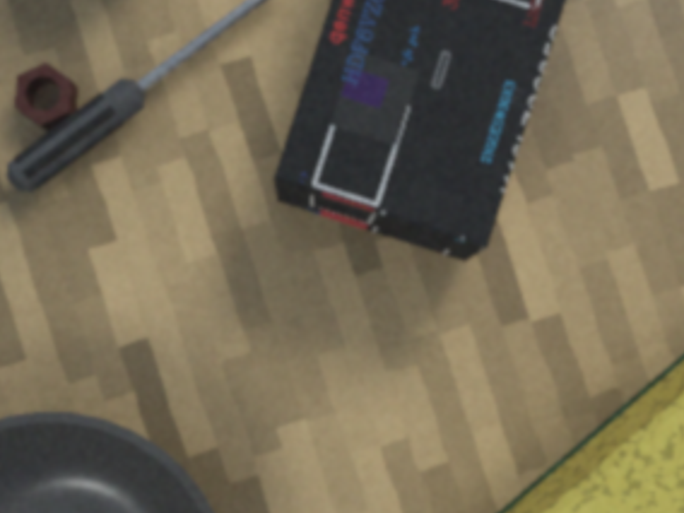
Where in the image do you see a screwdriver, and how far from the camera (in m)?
(111, 107), 0.273 m

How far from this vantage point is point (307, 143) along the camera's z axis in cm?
24.9

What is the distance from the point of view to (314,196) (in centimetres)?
25.4

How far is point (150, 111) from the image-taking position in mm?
285

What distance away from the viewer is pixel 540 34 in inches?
10.01

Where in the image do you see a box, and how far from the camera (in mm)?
(458, 18), 254 mm

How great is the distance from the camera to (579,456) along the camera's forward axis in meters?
0.266

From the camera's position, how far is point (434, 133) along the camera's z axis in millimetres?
250
